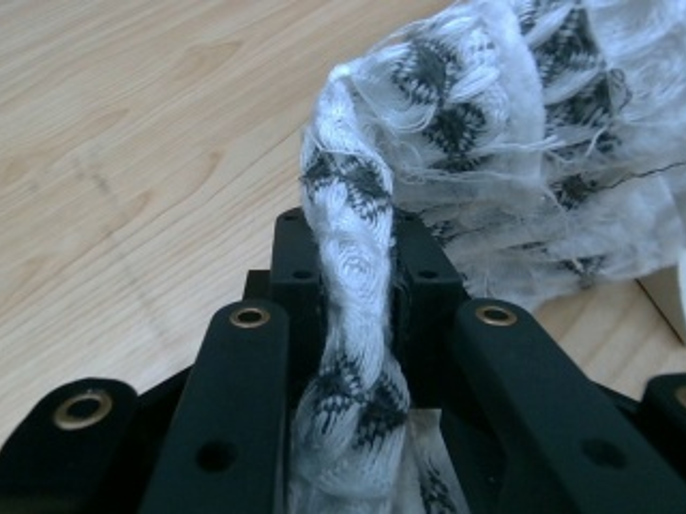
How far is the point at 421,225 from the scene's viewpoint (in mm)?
99

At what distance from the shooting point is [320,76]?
0.21 m

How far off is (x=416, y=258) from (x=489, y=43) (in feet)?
0.14

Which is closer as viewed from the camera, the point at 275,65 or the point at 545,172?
the point at 545,172

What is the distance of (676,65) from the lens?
9.4cm

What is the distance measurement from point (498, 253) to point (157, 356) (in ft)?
0.36

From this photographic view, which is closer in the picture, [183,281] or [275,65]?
[183,281]

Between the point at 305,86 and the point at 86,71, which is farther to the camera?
the point at 86,71

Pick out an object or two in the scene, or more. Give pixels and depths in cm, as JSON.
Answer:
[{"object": "cloth", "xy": [504, 118], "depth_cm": 9.1}]

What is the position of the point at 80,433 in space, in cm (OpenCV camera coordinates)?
(-3.2, 2.2, 5.4)

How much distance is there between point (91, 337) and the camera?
0.504 ft

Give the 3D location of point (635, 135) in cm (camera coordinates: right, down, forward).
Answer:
(5.8, -2.4, 9.7)

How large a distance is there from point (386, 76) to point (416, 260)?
0.04 m

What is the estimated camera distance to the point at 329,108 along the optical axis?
9.3 centimetres

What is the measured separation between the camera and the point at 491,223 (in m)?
0.11

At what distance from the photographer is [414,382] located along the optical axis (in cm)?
8.6

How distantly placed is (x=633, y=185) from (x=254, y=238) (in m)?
0.11

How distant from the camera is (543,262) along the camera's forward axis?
110 millimetres
